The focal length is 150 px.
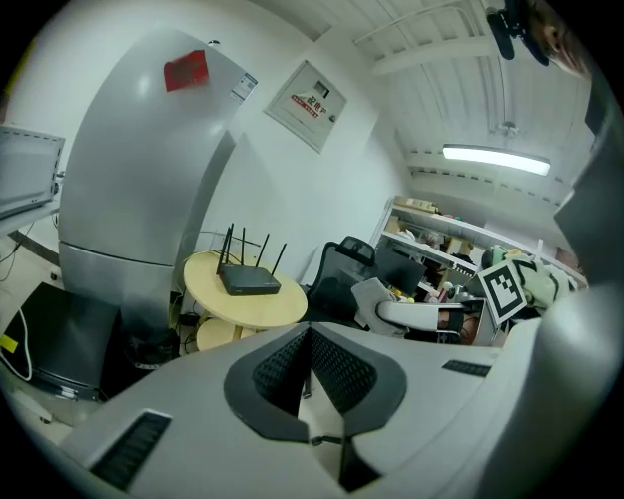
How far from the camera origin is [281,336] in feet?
0.27

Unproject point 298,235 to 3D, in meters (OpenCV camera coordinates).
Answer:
(-0.112, -0.116, 1.188)

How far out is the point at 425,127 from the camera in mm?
1469

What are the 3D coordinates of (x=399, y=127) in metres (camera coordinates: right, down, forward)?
(1.358, -1.881, 1.725)

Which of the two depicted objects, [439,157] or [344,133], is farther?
[439,157]

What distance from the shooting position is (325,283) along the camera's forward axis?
126.6 cm

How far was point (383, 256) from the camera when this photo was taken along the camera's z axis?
5.970ft

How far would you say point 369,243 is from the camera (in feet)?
7.35

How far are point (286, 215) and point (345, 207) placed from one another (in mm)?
851

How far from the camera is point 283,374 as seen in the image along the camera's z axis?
70 mm

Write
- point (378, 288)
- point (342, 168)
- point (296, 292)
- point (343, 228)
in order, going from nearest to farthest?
point (378, 288) → point (296, 292) → point (342, 168) → point (343, 228)

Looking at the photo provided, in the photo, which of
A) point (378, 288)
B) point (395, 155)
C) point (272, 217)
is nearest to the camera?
point (378, 288)

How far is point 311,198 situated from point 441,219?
177.7cm

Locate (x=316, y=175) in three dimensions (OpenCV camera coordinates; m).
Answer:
(0.038, -0.574, 1.084)

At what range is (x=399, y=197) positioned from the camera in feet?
6.63

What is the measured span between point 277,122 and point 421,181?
2.99 metres

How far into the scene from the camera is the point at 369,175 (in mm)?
1733

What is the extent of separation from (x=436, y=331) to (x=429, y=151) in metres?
3.11

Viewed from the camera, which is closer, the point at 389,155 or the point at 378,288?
the point at 378,288

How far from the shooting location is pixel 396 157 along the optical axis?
6.488ft

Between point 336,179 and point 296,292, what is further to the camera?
point 336,179

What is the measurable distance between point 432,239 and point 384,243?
2.734 feet

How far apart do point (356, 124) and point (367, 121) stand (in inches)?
7.45
